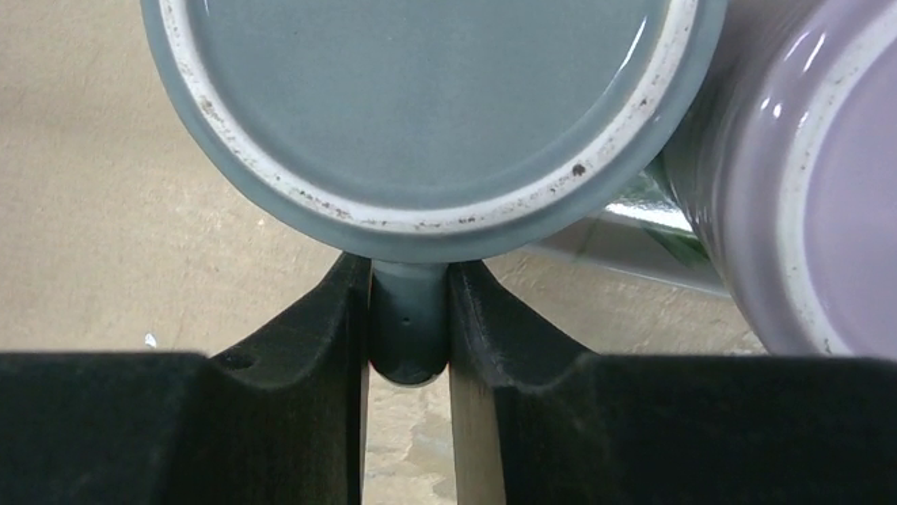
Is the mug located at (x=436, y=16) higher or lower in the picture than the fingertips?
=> higher
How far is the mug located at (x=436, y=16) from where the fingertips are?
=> 6.7 cm
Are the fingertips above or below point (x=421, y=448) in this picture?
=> above
